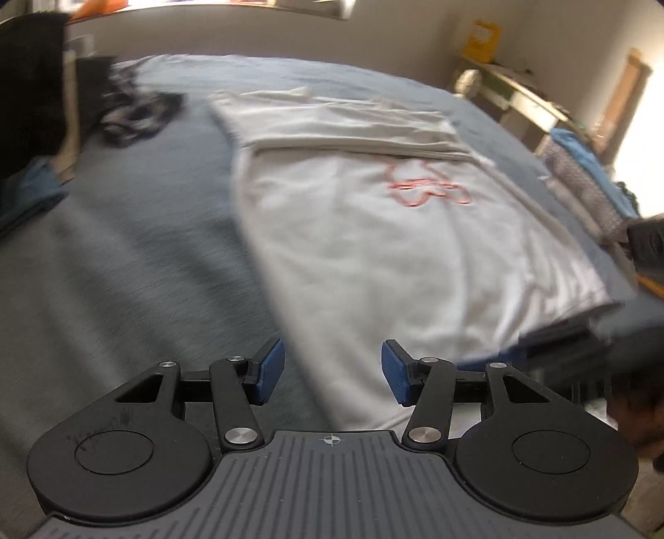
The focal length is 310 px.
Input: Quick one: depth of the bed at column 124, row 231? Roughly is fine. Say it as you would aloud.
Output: Twenty-three centimetres.
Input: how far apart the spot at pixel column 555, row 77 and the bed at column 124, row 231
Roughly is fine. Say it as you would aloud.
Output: Two hundred fourteen centimetres.
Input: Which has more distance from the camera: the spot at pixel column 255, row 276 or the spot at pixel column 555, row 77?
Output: The spot at pixel column 555, row 77.
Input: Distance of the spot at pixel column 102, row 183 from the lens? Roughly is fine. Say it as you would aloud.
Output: Twenty-six centimetres.
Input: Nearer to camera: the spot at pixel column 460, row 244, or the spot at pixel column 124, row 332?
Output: The spot at pixel column 124, row 332.
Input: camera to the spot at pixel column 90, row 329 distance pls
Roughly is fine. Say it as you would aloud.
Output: Seventeen centimetres.
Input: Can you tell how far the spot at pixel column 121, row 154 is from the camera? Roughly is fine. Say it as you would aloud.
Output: Thirty centimetres.
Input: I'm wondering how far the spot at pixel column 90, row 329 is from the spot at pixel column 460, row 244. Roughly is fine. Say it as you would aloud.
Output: Thirty-five centimetres.
